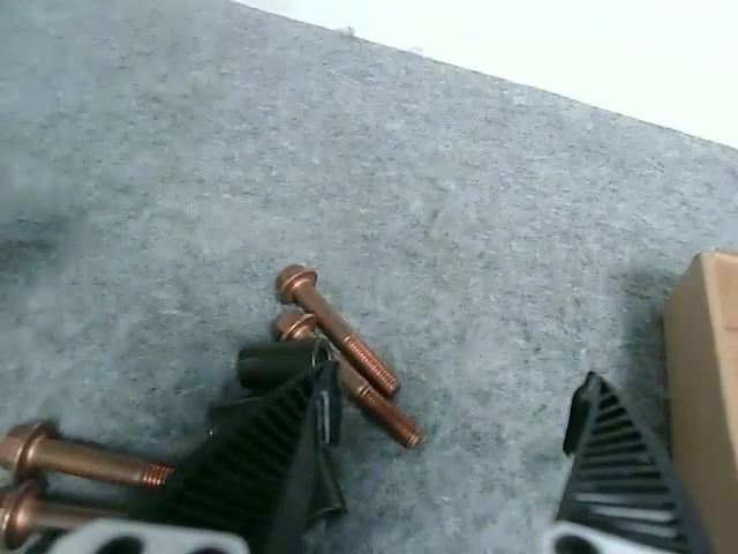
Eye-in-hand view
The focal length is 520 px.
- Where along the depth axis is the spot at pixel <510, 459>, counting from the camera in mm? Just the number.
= 194
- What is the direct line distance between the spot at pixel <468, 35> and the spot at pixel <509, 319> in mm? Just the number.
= 261
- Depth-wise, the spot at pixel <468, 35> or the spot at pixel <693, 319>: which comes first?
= spot at pixel <693, 319>
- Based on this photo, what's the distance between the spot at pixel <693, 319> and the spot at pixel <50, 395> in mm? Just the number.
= 254
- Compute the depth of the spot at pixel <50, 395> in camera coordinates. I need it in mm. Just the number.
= 193
